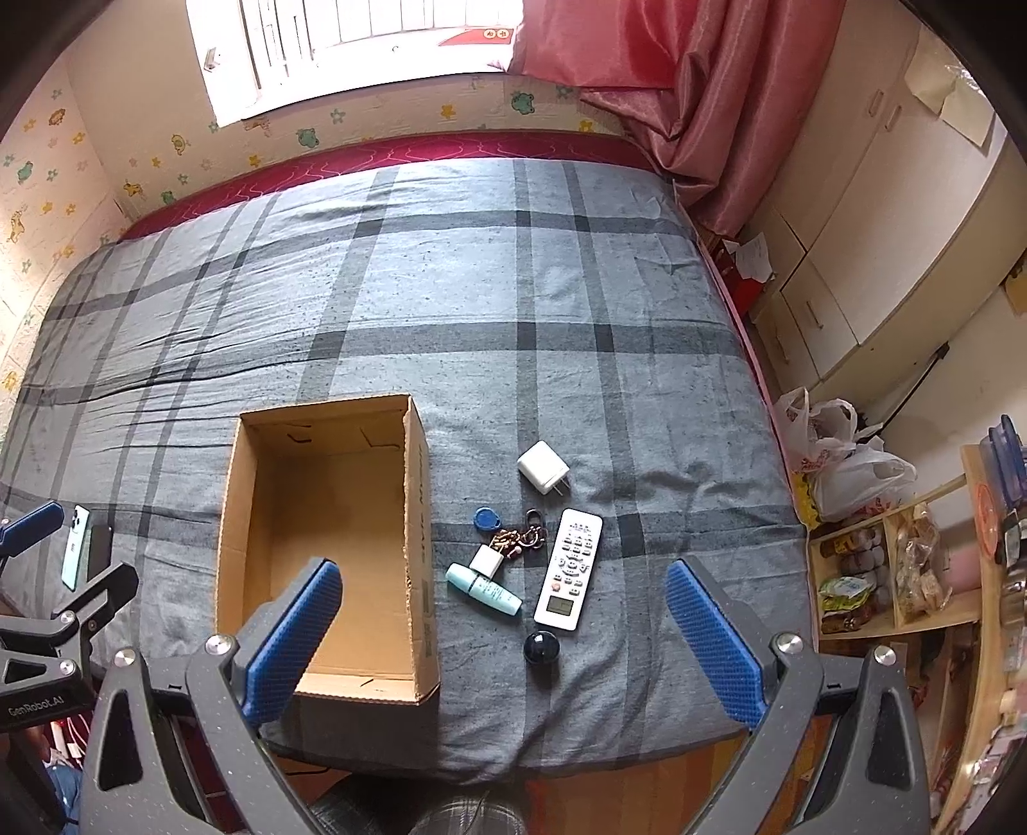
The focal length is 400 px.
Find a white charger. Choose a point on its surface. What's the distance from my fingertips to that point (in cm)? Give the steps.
Where the fingertips would meet: pixel (509, 554), depth ~ 12.9 cm
White charger: pixel (540, 465), depth ~ 46.3 cm
Ahead = object depth - fingertip depth = 46.3 - 12.9 = 33.4 cm
Right of the fingertips ~ 3.8 cm
Down from the fingertips ~ -1.3 cm
Distance = sqrt(ahead**2 + right**2 + down**2) = sqrt(33.4**2 + 3.8**2 + (-1.3)**2) = 33.6 cm
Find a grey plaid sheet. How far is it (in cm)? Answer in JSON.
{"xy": [536, 300], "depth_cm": 59.3}
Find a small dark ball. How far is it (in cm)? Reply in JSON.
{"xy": [540, 645], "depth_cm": 36.4}
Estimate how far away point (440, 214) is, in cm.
68.0
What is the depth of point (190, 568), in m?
0.407
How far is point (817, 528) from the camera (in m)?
0.972
